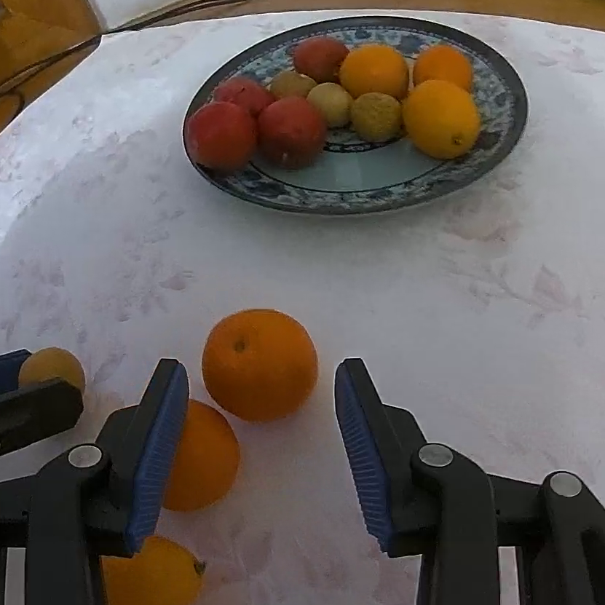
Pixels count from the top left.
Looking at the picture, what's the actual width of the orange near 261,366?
3.4 centimeters or so.
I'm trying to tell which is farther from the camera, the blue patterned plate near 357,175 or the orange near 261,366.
I think the blue patterned plate.
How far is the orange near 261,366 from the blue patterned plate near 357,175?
approx 10.4 centimeters
